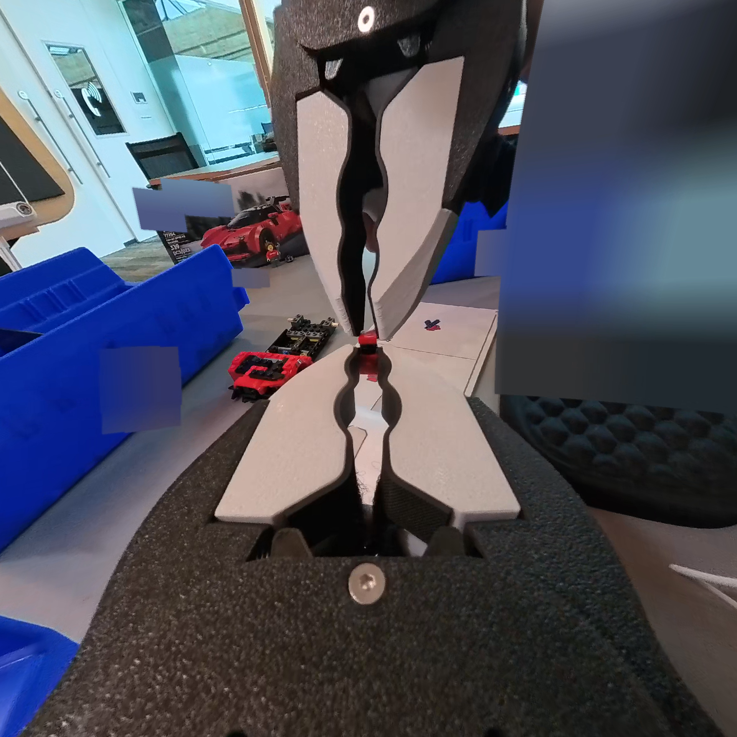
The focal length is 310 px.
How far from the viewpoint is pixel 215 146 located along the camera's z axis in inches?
181.56

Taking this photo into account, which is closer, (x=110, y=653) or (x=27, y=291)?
(x=110, y=653)

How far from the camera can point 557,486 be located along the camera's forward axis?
0.225 ft

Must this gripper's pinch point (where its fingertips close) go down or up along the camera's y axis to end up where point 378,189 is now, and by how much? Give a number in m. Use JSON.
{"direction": "up", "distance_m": 0.074}

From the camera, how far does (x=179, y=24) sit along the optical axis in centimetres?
392.7

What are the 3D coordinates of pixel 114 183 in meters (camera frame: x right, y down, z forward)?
(-3.225, -2.351, 3.933)

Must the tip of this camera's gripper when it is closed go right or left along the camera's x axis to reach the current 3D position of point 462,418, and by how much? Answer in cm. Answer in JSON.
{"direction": "right", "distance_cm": 2.7}

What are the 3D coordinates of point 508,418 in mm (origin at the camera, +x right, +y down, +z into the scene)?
(94, 33, 206)

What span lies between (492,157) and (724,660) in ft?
0.683

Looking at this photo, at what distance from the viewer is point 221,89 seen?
173.06 inches

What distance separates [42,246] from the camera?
3360 millimetres

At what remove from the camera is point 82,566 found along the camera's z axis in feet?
0.597

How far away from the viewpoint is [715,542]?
147 mm

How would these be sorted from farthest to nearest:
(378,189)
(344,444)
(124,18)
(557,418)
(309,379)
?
(124,18) → (557,418) → (378,189) → (309,379) → (344,444)

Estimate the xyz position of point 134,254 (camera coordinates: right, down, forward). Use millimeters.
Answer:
(-2877, -1397, 3796)

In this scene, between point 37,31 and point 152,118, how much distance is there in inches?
45.66

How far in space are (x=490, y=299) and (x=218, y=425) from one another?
1.019 feet

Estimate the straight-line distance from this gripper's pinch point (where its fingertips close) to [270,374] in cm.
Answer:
13.9

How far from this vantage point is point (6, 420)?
0.186m

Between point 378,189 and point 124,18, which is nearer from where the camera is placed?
point 378,189

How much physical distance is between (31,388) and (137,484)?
89 mm

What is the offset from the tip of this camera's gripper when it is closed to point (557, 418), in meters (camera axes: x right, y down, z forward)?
(0.118, 0.040, 0.048)

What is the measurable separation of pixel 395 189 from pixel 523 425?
0.157 m

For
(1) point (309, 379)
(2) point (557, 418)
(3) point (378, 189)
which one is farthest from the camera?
(2) point (557, 418)

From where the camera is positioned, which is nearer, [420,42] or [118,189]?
[420,42]

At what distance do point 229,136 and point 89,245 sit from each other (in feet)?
8.383

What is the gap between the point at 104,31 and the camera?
368.5cm
